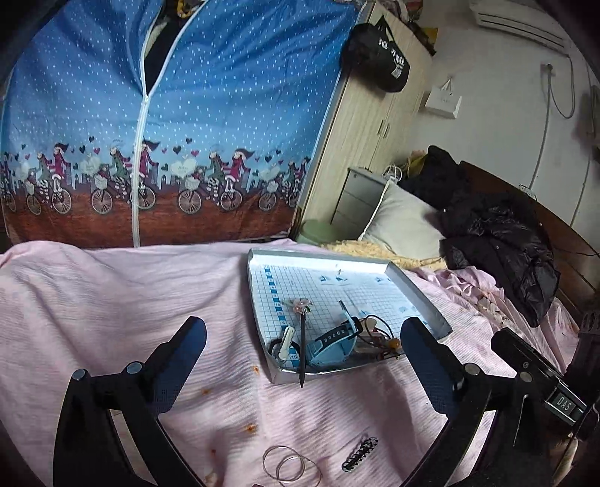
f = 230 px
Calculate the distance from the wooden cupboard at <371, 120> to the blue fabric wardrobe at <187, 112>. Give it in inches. I get 37.7in.
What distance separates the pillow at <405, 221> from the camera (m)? I'd say 0.825m.
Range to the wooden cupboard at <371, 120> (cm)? Roughly 109.6cm.
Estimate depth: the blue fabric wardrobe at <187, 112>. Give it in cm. Estimated at 61.0cm.
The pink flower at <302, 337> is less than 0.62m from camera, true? Yes.
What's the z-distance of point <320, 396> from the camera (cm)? Maybe 23.7cm.
